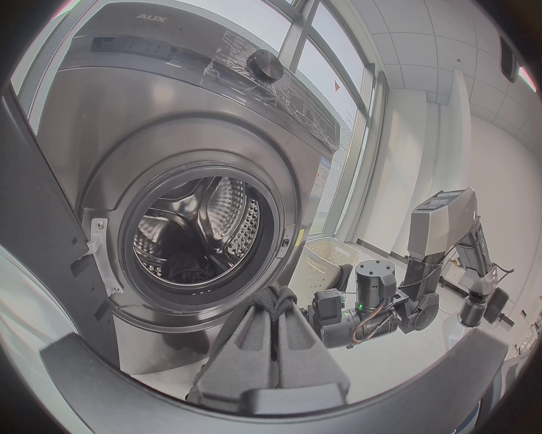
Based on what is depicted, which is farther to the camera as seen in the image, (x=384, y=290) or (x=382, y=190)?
(x=382, y=190)

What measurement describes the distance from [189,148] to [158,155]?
4.2 centimetres

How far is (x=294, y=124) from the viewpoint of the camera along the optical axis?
25.1 cm

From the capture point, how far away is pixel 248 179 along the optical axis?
24.4 cm

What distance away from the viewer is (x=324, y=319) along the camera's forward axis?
17.5cm

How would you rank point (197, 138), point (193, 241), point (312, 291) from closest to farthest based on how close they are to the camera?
1. point (197, 138)
2. point (193, 241)
3. point (312, 291)

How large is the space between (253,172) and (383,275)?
9.79 inches

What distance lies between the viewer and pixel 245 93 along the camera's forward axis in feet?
0.567

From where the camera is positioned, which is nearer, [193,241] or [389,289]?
[389,289]

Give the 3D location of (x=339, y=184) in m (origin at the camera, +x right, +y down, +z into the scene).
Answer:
(0.972, -0.458, 1.932)

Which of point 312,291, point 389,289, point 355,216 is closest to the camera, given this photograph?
point 389,289

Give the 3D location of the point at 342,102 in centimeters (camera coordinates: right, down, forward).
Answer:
(86.5, -135.9, 136.0)

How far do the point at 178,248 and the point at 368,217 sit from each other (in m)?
2.491

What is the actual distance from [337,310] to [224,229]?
50.7 centimetres

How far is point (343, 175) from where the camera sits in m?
1.894

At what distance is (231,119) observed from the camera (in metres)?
0.185

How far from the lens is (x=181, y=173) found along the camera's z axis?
0.172m

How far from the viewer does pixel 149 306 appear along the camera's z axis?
20.2 cm

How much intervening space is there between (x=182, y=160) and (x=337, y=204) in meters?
2.101

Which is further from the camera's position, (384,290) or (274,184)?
(274,184)

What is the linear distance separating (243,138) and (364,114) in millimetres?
2463

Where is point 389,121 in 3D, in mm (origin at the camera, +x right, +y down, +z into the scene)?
(1935, -1549, 1702)

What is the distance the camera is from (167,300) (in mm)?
233
